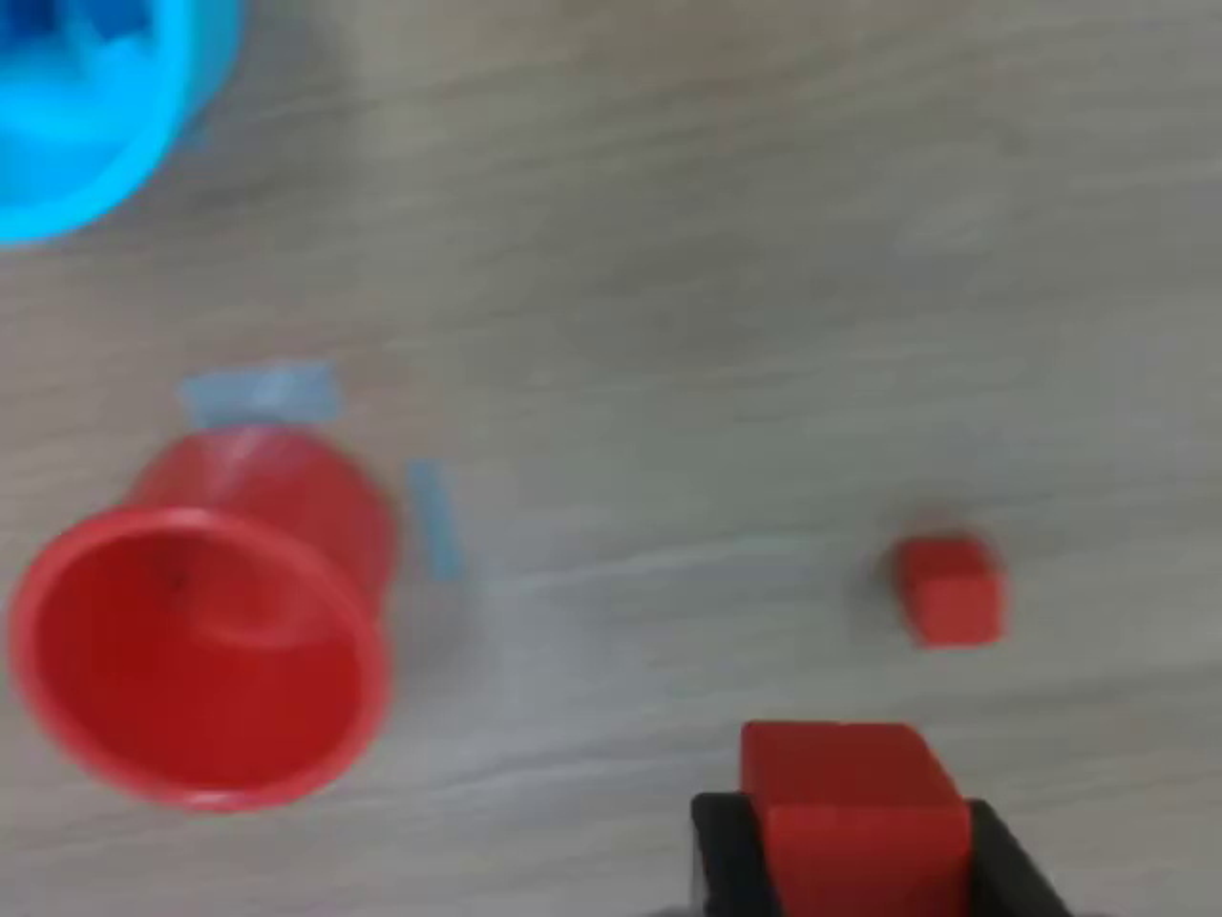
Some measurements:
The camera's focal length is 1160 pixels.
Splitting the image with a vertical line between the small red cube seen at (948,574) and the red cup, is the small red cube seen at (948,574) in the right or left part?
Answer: right
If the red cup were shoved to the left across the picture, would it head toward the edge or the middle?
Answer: the edge
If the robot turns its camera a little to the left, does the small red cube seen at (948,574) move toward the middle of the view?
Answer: no
